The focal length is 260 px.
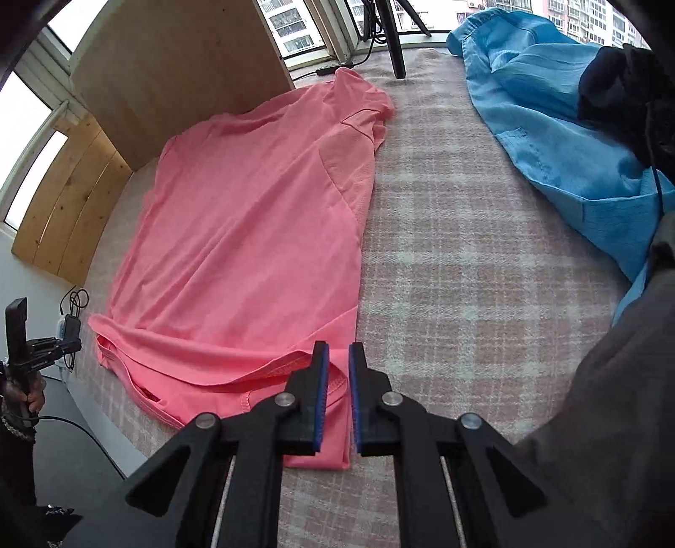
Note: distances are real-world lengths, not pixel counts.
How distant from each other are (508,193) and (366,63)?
1.116 ft

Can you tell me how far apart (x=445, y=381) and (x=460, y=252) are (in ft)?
0.30

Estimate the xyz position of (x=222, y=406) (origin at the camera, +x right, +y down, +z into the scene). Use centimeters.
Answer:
(-9.4, 10.7, 17.7)

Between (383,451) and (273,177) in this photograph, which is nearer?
(383,451)

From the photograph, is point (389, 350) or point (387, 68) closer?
point (389, 350)

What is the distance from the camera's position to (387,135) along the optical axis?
243 mm

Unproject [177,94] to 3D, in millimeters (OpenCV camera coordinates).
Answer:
(-310, -351, 341)

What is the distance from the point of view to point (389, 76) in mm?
294

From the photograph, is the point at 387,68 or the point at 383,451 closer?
the point at 383,451

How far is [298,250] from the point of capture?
21.4cm

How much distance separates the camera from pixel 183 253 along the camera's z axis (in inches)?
10.68

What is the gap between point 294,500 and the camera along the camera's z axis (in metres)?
0.14

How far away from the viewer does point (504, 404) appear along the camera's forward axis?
0.13 meters

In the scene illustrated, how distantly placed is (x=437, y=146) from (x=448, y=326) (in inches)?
6.77

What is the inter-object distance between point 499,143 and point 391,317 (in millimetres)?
205

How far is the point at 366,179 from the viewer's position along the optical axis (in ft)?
0.71

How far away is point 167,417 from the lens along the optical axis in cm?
17.4

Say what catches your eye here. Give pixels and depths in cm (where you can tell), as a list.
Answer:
- shirt (252, 235): 24.0 cm
- blue garment (548, 126)
- tripod leg (394, 42)
